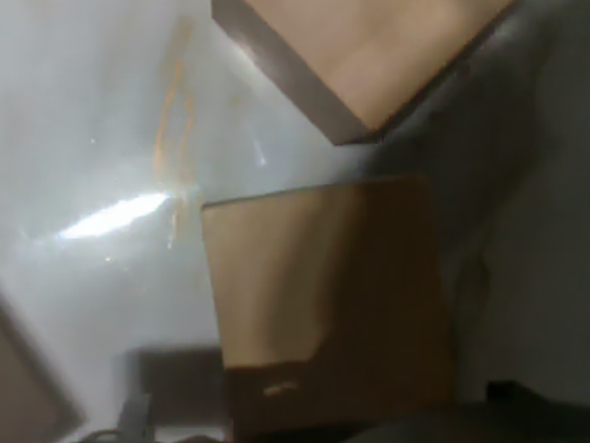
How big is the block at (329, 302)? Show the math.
True size ≈ 6.1 cm
Edge pixels: (313, 190), (347, 423)
Apparent size = √((347 - 313)² + (423 - 190)²) = 235 px
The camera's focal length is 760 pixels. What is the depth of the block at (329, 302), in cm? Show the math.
Distance from the camera = focal length × true size / apparent size = 760 × 6.1 / 235 = 19.7 cm
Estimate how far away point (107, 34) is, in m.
0.253
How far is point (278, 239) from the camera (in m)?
0.195
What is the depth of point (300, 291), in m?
0.195
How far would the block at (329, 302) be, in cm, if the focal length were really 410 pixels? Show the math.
Distance from the camera = focal length × true size / apparent size = 410 × 6.1 / 235 = 10.6 cm
